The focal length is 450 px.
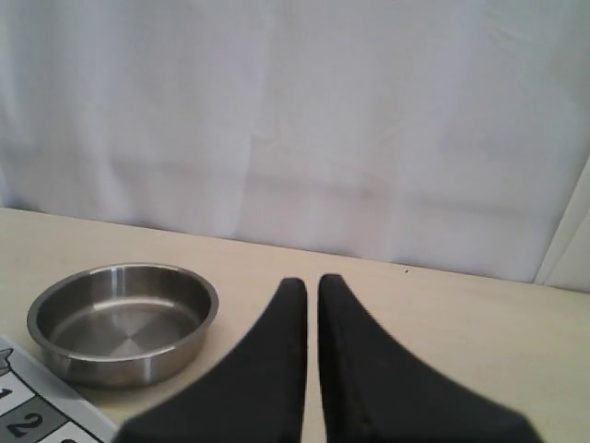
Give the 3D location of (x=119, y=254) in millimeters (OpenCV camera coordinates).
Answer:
(-255, 73, 667)

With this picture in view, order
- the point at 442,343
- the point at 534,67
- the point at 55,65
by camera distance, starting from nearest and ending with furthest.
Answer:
the point at 442,343, the point at 534,67, the point at 55,65

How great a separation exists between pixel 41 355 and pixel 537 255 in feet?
2.204

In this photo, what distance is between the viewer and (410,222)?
2.329 feet

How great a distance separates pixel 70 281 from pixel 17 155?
14.79 inches

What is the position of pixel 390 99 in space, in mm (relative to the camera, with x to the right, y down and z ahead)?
(135, -147, 640)

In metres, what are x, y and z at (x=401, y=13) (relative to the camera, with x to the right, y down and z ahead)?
(0.139, -0.248, 0.596)

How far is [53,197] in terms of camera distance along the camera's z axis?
0.776m

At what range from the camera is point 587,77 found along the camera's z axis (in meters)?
0.598

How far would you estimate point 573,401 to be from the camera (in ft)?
1.538

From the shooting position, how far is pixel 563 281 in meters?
0.706

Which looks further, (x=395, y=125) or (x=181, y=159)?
(x=181, y=159)

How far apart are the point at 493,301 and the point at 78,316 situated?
1.785 feet

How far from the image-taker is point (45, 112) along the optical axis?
717 millimetres

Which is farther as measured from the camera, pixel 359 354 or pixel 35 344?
pixel 35 344

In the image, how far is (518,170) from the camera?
2.151ft

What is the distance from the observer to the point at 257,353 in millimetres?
78

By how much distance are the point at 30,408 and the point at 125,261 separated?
27.8 centimetres

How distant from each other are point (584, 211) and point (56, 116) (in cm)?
80.5

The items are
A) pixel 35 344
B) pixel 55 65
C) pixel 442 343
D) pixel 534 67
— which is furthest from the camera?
pixel 55 65

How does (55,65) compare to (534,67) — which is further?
(55,65)

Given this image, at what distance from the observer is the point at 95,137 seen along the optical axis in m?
0.722

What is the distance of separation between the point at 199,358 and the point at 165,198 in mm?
350
